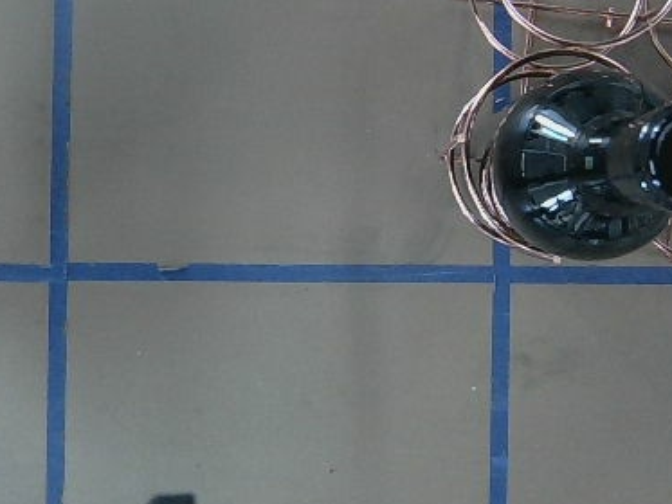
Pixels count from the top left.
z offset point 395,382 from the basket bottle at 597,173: 210 mm
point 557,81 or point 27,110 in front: point 557,81
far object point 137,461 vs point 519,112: point 137,461
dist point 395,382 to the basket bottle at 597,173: 237 mm
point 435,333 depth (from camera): 464 mm
